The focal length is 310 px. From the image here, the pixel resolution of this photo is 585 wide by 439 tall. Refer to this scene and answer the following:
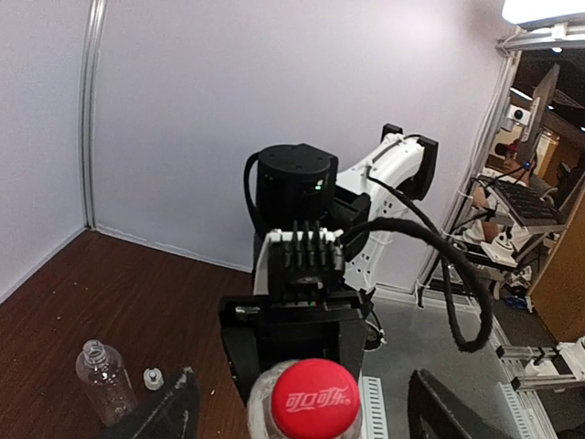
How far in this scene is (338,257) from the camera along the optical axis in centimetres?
14.1

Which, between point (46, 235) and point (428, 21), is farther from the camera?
point (46, 235)

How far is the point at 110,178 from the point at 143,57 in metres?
0.35

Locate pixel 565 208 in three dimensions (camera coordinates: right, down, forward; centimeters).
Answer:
(255.9, -19.8, 221.3)

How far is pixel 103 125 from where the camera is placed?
0.69m

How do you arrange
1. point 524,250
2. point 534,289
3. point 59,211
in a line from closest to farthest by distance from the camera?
point 59,211, point 524,250, point 534,289

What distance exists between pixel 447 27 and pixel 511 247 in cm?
104.7

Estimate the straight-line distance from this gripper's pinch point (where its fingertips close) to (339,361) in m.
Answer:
0.09

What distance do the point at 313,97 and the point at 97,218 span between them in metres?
0.73

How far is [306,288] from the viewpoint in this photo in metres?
0.16

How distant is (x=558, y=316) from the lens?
1962 millimetres

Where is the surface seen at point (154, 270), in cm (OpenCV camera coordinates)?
(-36.2, 10.3, 69.8)

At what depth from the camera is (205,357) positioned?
20.57 inches

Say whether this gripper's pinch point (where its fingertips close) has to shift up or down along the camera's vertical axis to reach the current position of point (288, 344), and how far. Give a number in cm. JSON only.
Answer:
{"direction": "down", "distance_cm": 2.3}

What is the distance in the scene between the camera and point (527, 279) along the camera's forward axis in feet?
8.34

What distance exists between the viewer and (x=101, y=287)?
0.59 meters

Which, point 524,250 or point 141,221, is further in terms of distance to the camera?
point 524,250

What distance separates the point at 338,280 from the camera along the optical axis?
15.3 centimetres

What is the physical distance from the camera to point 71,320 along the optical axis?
48.7cm

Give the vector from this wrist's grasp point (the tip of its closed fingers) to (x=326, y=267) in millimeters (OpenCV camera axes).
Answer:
(11, -35, 47)

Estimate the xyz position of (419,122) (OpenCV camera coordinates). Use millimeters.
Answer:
(272, -244, 643)

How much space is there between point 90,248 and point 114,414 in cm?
52.5

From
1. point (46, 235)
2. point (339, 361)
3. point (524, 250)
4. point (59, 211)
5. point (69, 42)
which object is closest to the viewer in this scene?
point (339, 361)

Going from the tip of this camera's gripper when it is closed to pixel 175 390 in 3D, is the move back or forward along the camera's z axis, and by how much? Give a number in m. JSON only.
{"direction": "back", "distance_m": 0.017}

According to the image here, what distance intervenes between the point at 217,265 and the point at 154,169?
303 millimetres

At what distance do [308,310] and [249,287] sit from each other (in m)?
0.56
